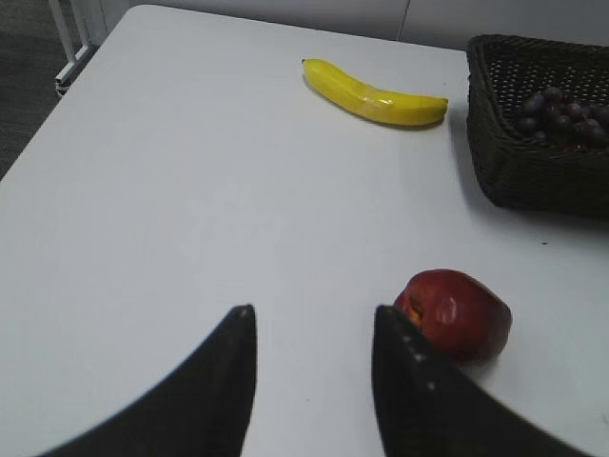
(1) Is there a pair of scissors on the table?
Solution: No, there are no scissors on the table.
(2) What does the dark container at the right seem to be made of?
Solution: Woven material, like wicker
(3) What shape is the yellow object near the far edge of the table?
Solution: It is long and slightly curved.
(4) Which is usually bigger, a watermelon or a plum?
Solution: A watermelon is usually much bigger than a plum.
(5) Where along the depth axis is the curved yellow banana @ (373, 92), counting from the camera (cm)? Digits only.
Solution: 51.0
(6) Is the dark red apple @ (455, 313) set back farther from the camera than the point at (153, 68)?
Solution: nope
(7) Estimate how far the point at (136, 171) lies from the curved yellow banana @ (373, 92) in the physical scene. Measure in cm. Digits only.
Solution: 26.0
